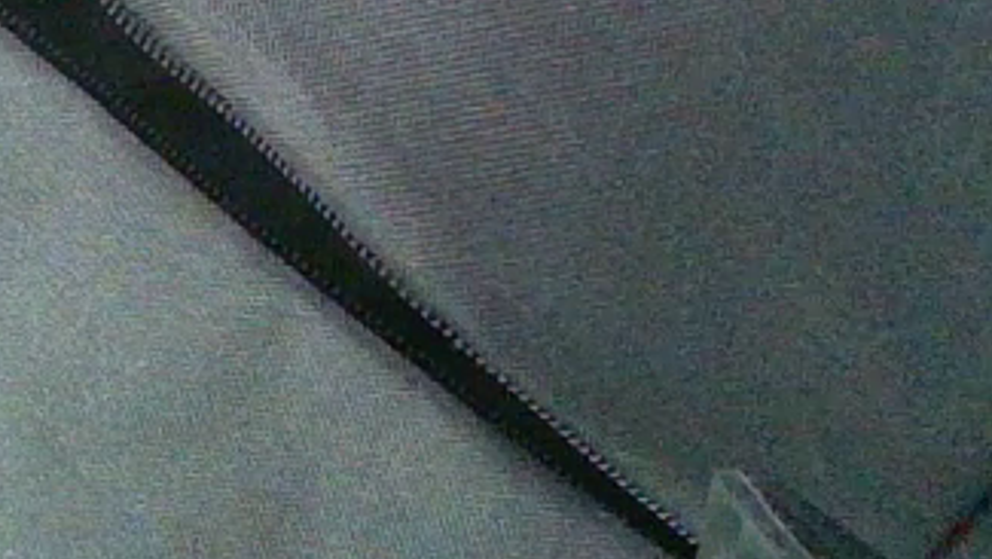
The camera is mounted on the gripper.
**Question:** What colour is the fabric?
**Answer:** Grey

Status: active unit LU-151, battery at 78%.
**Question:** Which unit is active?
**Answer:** The active unit is LU-151.

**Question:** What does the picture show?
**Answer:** A close-up of grey fabric with a long dark opening edged by zip-like teeth running diagonally across it, and a translucent tip at the bottom.

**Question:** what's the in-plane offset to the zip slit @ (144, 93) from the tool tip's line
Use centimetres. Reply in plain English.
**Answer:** 2.6 cm left and 0.7 cm up, roughly.

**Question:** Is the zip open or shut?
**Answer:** The zip is open, with its two edges apart.

